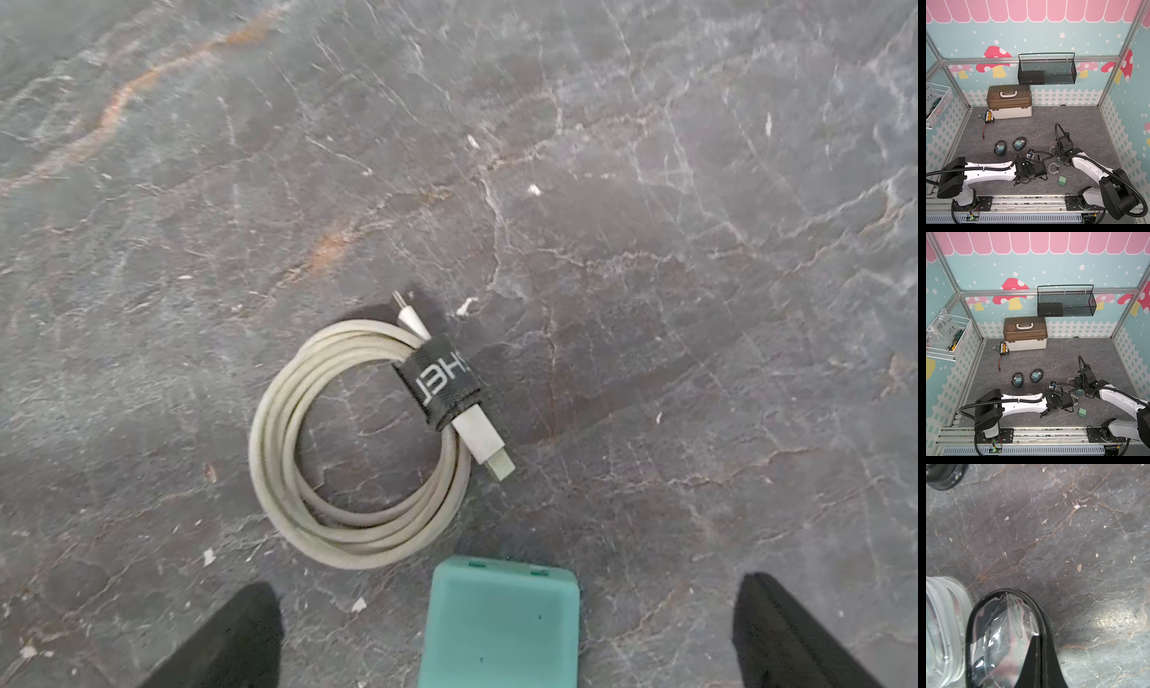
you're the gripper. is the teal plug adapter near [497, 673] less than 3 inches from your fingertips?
yes

